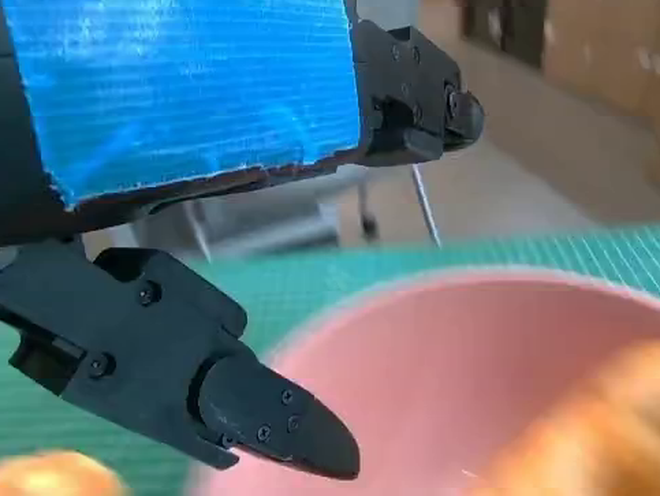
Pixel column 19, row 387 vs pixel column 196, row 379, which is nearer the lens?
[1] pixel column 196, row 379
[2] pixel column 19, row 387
[1]
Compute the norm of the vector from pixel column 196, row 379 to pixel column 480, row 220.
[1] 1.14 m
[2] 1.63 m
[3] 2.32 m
[2]
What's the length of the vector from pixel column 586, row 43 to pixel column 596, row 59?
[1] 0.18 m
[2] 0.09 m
[2]
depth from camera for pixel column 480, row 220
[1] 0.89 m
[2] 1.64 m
[2]
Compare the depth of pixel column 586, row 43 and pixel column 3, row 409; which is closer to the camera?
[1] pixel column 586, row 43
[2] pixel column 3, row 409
[2]
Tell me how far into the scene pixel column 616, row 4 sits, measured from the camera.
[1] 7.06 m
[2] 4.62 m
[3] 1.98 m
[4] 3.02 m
[3]
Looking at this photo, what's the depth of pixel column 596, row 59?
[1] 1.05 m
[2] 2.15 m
[2]
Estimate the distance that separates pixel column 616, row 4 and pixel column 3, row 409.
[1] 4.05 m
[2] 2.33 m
[2]
